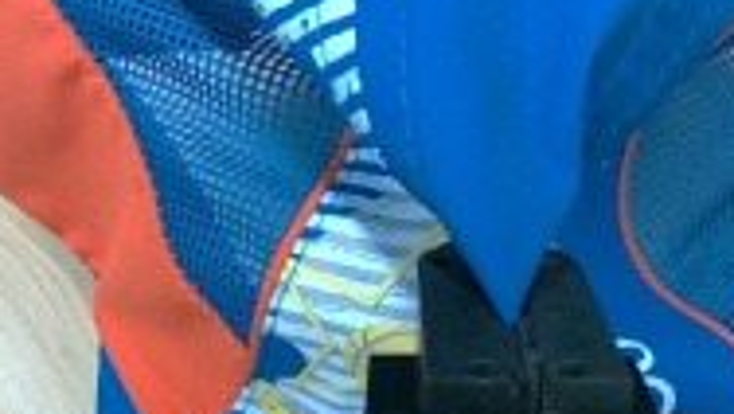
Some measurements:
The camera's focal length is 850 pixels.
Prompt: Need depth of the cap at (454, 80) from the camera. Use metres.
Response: 0.104 m

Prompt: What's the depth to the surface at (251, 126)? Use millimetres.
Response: 136 mm

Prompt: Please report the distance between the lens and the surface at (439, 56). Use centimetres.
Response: 10.5 cm

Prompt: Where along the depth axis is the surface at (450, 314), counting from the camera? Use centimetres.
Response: 9.5 cm

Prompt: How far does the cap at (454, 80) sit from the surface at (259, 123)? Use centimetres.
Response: 4.2 cm

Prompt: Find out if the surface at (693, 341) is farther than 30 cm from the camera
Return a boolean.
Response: False

